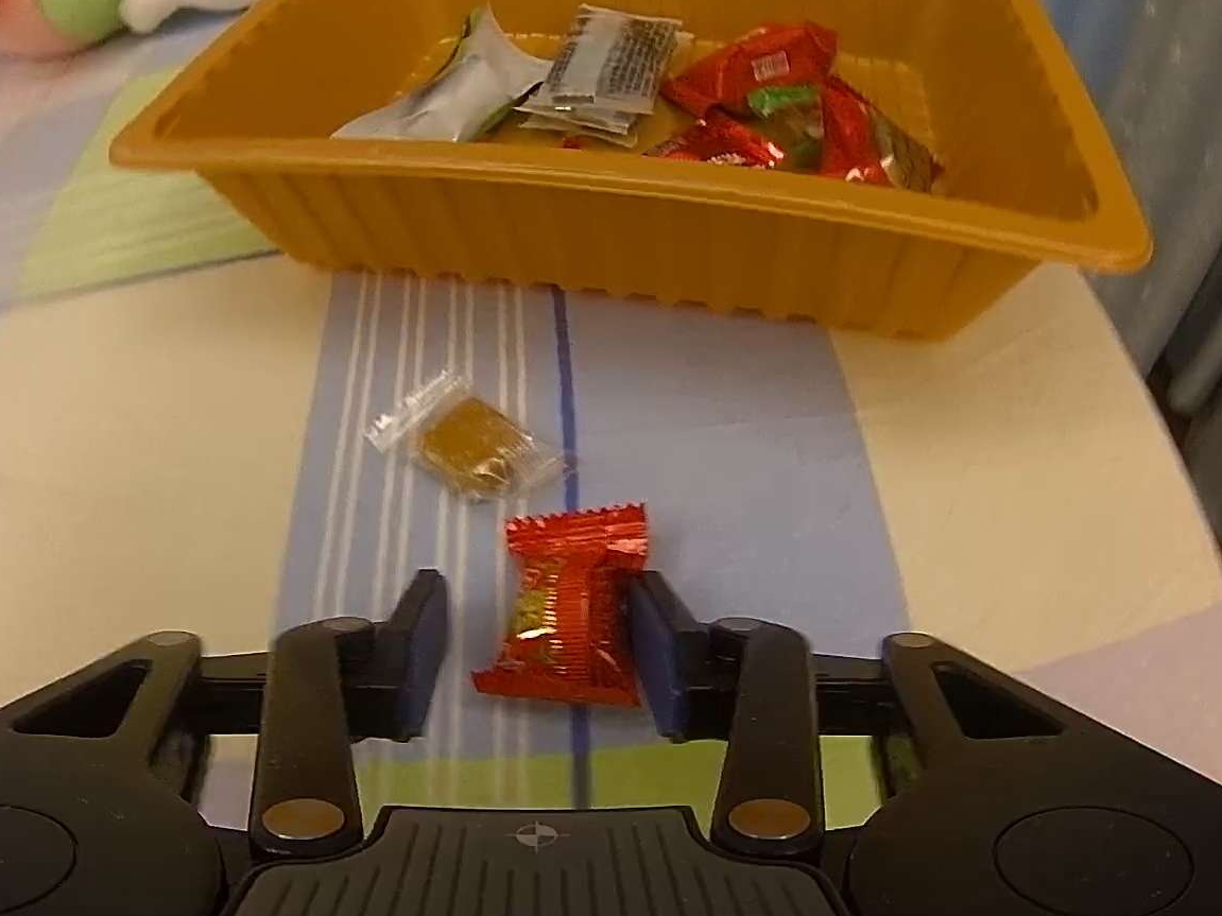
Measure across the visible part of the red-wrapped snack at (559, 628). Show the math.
True size ≈ 4.0 cm
Edges: (555, 703), (567, 513)
Apparent size = √((567 - 555)² + (703 - 513)²) = 190 px
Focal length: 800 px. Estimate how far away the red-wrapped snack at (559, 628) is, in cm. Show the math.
Distance = focal length · true size / apparent size = 800 · 4.0 / 190 = 16.8 cm
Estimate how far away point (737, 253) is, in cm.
19.0
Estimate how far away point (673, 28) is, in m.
0.296
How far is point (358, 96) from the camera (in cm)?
29.6
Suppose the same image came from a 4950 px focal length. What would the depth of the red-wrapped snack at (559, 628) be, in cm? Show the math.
Distance = focal length · true size / apparent size = 4950 · 4.0 / 190 = 104.2 cm
